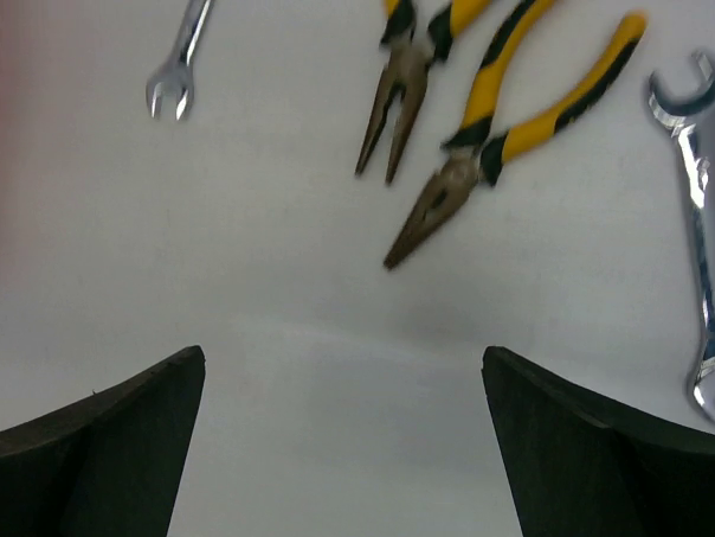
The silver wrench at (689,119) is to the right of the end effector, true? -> yep
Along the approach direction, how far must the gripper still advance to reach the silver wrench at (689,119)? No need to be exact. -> 115 millimeters
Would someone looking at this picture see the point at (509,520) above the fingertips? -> nope
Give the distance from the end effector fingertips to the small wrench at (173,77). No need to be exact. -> 217 millimeters
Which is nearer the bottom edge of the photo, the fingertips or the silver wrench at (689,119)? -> the fingertips
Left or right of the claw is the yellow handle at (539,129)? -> right
